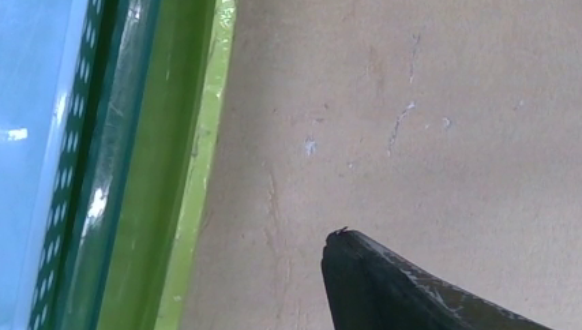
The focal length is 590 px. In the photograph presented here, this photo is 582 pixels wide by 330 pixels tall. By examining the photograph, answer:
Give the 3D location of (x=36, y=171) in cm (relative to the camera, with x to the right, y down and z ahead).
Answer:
(-11.6, 0.3, 25.2)

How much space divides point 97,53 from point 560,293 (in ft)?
0.822

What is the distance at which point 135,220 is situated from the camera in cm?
21.8

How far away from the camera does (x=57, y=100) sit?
17.6 cm

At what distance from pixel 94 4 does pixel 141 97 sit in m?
0.035

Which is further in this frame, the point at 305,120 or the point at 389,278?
the point at 305,120

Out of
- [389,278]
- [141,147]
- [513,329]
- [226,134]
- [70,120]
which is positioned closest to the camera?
[513,329]

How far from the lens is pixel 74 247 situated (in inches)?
7.50

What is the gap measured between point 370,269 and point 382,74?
0.203m

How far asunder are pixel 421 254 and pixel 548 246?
0.063m

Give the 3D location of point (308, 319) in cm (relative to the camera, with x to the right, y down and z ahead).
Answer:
(0.7, 7.6, 29.5)

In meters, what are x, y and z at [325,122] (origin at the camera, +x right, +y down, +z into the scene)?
(0.016, -0.022, 0.304)

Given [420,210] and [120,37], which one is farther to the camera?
[420,210]

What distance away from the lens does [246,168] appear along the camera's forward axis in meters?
0.297

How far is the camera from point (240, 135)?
298mm

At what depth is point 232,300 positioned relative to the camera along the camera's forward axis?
0.954ft

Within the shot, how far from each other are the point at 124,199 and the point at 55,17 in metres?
0.101

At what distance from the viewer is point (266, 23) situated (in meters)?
0.305

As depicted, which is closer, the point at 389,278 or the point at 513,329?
the point at 513,329

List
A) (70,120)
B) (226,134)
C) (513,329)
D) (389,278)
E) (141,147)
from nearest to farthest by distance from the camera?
(513,329) → (389,278) → (70,120) → (141,147) → (226,134)

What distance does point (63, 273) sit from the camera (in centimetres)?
19.0

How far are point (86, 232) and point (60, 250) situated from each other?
0.010 metres

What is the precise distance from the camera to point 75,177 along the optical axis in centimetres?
18.9
